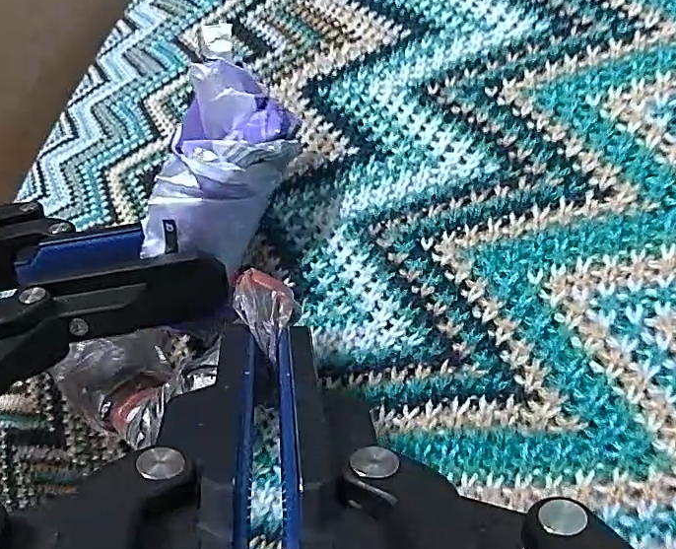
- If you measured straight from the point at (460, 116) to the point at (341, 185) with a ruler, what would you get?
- 3.8 centimetres
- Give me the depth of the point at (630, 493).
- 8.6 centimetres
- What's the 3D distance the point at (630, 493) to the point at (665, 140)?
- 6.6 centimetres
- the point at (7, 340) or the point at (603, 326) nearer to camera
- The point at (603, 326)
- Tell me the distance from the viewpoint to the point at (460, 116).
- 14.4 centimetres
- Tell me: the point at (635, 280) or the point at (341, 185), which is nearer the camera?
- The point at (635, 280)
